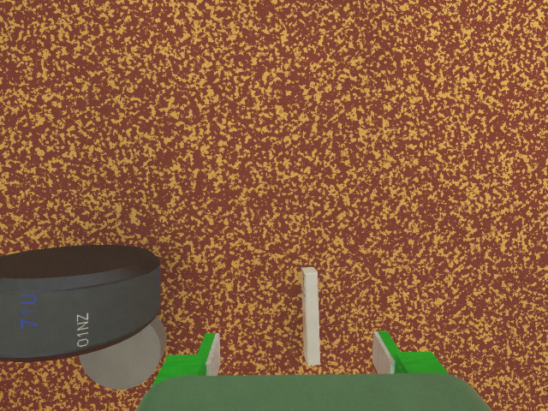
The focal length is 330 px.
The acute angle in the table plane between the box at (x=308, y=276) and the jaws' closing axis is 88°.
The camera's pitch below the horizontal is 85°.
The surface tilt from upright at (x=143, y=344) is 90°.
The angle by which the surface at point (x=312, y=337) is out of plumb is 88°.
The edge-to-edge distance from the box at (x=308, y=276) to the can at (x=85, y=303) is 8.6 centimeters.
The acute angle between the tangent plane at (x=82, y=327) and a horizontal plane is 29°.
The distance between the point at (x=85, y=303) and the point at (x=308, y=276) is 12.3 centimeters.
